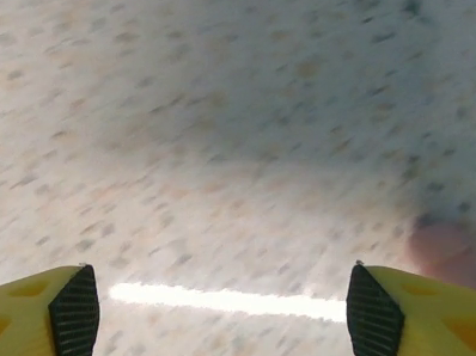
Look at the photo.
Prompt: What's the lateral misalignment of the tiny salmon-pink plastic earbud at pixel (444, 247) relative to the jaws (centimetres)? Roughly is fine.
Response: right by 5 cm

